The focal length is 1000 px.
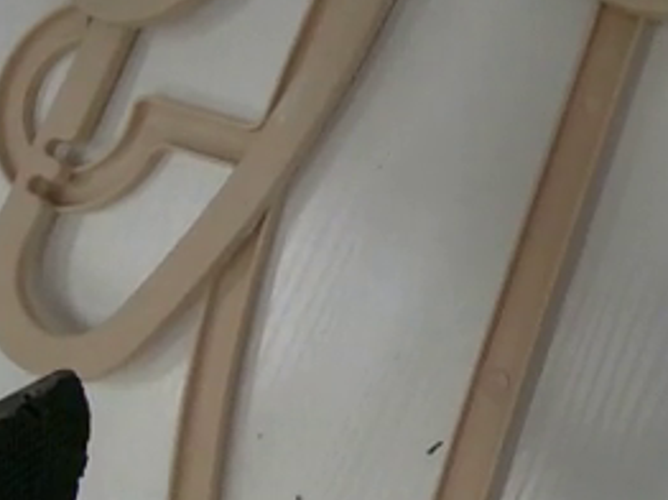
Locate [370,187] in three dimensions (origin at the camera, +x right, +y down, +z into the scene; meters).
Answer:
(0.012, -0.020, 0.320)

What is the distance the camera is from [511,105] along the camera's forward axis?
0.30m

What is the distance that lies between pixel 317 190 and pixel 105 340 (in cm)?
8.7

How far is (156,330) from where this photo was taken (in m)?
0.34

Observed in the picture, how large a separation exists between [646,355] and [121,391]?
176 mm

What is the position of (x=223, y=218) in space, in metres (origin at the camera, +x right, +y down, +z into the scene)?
(-0.036, -0.010, 0.330)

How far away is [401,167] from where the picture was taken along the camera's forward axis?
12.47 inches

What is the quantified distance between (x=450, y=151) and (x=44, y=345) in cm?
15.3

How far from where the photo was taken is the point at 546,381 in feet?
0.94

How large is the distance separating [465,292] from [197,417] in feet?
0.32

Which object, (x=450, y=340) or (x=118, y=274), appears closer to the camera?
(x=450, y=340)

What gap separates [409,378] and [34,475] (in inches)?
7.30

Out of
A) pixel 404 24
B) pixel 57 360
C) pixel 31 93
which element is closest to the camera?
pixel 404 24

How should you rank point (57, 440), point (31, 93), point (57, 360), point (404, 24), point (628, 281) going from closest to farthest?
point (57, 440), point (628, 281), point (404, 24), point (57, 360), point (31, 93)

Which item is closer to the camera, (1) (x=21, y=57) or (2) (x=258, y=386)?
(2) (x=258, y=386)

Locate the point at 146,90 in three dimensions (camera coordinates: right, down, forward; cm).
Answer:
(-6.6, -5.7, 36.2)

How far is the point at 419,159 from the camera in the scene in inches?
12.39

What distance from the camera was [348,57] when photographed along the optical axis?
320 millimetres

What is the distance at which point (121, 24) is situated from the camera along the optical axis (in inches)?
14.34

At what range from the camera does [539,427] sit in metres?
0.29

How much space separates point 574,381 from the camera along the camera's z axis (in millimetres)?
284

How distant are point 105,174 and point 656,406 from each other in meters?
0.20
